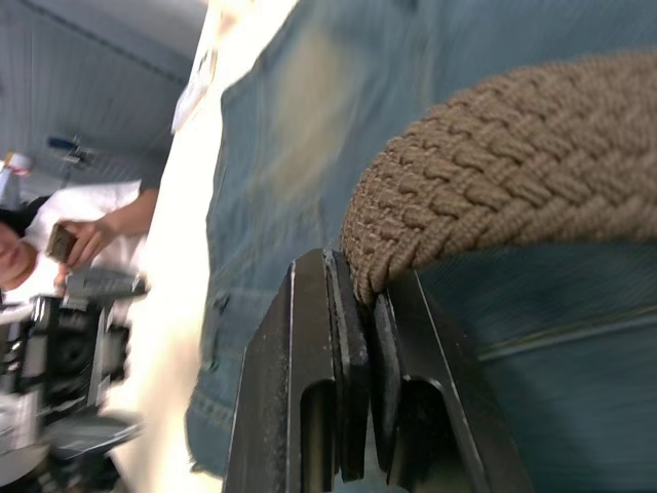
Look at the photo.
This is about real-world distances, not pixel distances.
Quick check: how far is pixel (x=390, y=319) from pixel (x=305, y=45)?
Approximately 344 millimeters.
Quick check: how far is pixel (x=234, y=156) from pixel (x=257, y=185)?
Approximately 101 millimeters.
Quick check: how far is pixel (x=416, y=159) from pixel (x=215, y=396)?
Approximately 272 millimeters.
